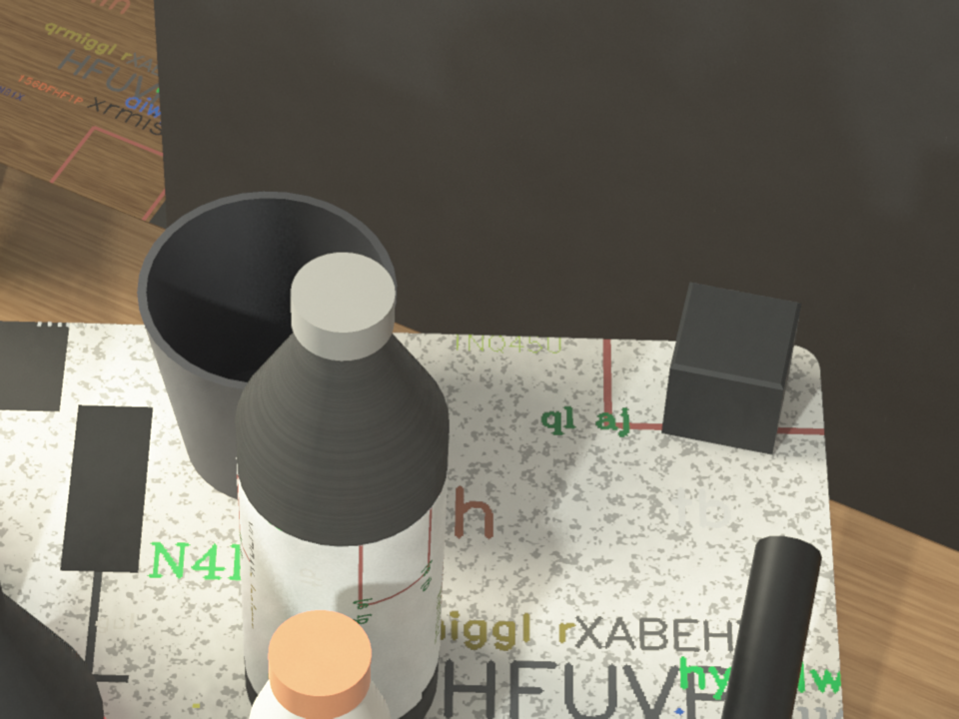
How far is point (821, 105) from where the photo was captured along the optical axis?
1.523m

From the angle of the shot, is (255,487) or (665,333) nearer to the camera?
(255,487)

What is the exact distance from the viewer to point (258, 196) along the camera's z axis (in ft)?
3.730

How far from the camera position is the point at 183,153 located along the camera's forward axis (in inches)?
69.91

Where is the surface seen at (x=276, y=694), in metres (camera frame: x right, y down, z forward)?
(-0.059, 0.098, 0.968)

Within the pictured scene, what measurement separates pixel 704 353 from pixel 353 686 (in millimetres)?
246

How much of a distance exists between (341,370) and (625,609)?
0.210 m

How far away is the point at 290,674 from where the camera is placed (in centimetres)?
96.1

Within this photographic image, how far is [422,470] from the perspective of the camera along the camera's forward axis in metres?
0.990

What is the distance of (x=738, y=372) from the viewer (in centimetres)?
114.9

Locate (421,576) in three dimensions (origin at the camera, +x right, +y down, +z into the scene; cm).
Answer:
(-1.8, 6.8, 103.2)

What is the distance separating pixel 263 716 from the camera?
0.984 meters

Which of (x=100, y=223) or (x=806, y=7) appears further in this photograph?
(x=806, y=7)

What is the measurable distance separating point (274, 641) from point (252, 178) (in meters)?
0.818

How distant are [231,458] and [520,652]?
0.119 meters

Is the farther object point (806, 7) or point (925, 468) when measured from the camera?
point (925, 468)

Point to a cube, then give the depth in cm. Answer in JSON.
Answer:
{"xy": [730, 367], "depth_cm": 115.0}

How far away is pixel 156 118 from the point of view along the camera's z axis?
2394 mm
